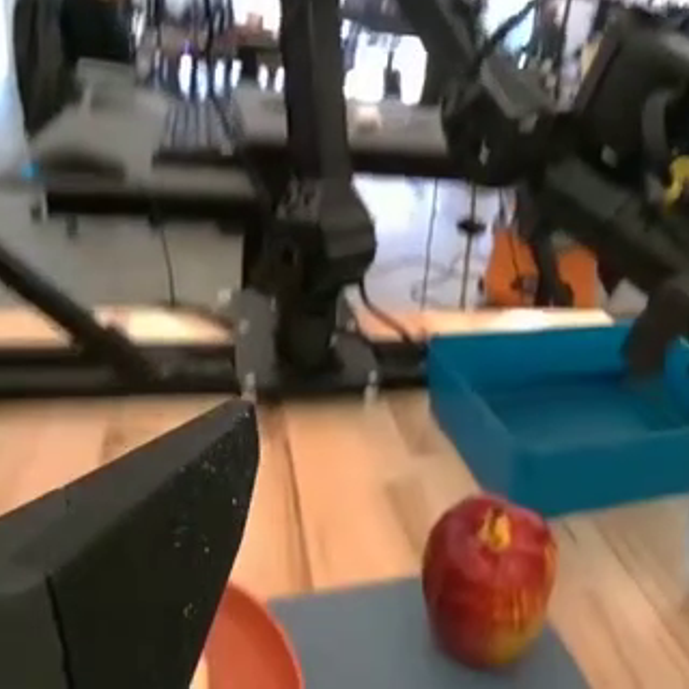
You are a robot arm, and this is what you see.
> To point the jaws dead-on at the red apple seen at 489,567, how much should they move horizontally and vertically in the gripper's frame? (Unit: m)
Go 0.016 metres to the right and 0.188 metres down.
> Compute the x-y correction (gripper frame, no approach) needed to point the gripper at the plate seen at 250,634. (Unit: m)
To center the plate seen at 250,634 on the tool axis, the gripper moves 0.105 metres to the left and 0.224 metres down.
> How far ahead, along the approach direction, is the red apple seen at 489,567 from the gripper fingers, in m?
Estimated 0.183 metres.
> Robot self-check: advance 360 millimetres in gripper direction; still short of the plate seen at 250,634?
No.
